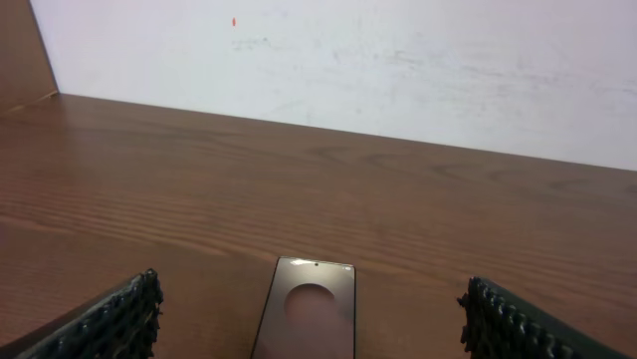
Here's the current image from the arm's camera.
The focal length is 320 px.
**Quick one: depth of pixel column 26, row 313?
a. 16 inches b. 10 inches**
b

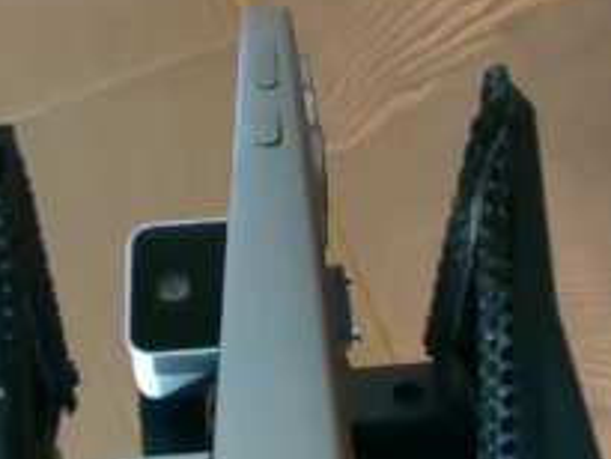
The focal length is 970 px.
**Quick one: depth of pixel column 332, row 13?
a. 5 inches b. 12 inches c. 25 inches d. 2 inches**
c

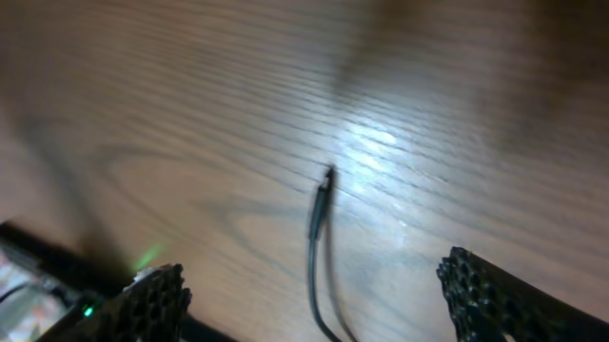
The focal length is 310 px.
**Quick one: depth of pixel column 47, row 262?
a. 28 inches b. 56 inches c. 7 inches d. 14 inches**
d

